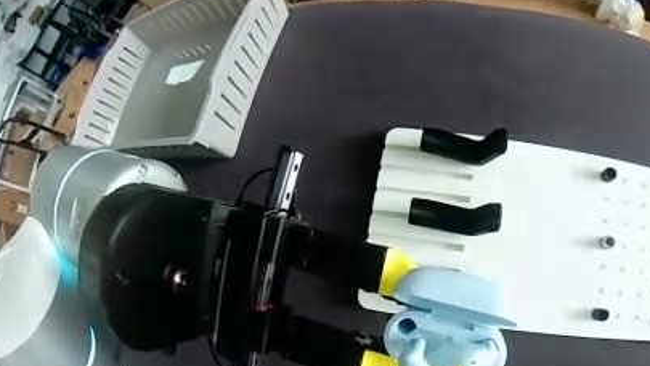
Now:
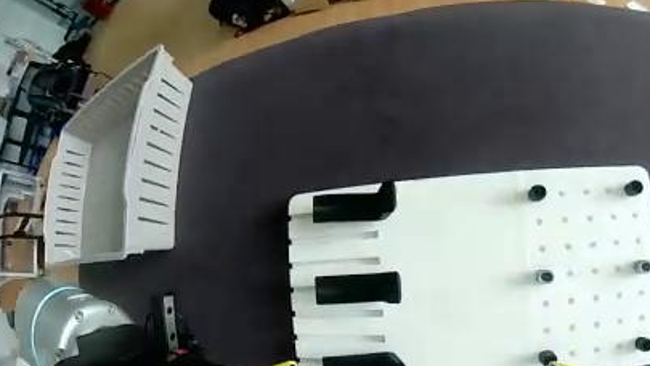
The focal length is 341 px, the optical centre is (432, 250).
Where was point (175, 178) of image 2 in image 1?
[253, 92]
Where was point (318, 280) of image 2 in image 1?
[415, 201]
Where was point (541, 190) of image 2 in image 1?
[613, 173]
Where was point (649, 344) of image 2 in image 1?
out of view
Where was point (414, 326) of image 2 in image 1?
[496, 261]
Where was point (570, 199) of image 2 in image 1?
[631, 187]
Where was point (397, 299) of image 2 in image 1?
[496, 227]
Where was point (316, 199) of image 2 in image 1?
[427, 131]
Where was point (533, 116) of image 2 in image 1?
[608, 118]
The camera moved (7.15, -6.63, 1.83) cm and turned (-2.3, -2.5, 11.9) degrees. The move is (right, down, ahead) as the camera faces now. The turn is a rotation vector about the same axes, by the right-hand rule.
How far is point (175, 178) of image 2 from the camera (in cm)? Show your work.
Same point in image 1: (253, 92)
Lens distortion: too large to triangulate
Estimated depth ~ 29.9 cm
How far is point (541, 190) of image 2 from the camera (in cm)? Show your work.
Same point in image 1: (613, 173)
Lens distortion: too large to triangulate
Estimated depth ~ 23.3 cm
